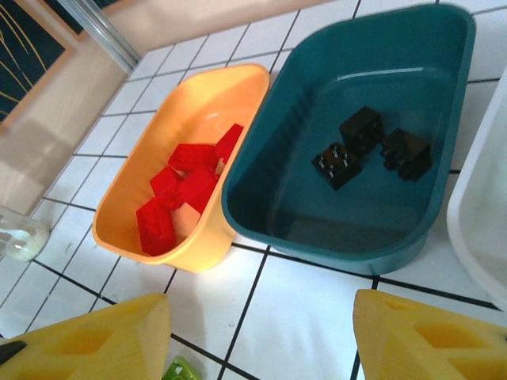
**If you kept only the pixel columns with index below width / 2, would the part of the white tub at [478, 203] still be visible?**
No

**Is 'go left' good advice for getting the gripper to the lime green lego at [178, 363], judging by the camera view?**
Yes

